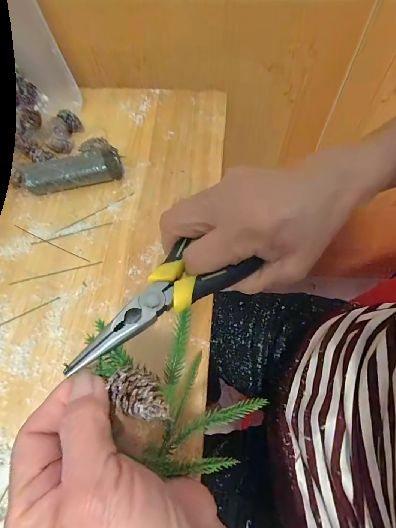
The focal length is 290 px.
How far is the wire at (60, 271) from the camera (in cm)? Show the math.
Edge pixels: (8, 284), (102, 261)
Actual size ≈ 9.7 cm
Size in pixels = √((102 - 8)² + (284 - 261)²) = 97 px
Distance = focal length × actual size / size in pixels = 290 × 9.7 / 97 = 29.0 cm
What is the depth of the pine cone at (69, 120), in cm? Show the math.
Edge pixels: (61, 109), (79, 132)
Actual size ≈ 3.8 cm
Size in pixels = √((79 - 61)² + (132 - 109)²) = 29 px
Distance = focal length × actual size / size in pixels = 290 × 3.8 / 29 = 38.0 cm
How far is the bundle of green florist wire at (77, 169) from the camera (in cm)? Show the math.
Edge pixels: (21, 182), (121, 162)
Actual size ≈ 11.8 cm
Size in pixels = √((121 - 21)² + (182 - 162)²) = 102 px
Distance = focal length × actual size / size in pixels = 290 × 11.8 / 102 = 33.5 cm
